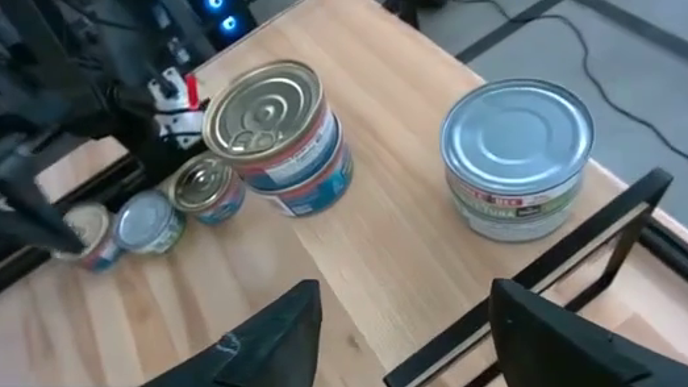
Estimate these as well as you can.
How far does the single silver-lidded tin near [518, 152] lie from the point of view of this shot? About 24.1 centimetres
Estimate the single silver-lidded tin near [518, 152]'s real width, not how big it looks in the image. About 7.7 centimetres
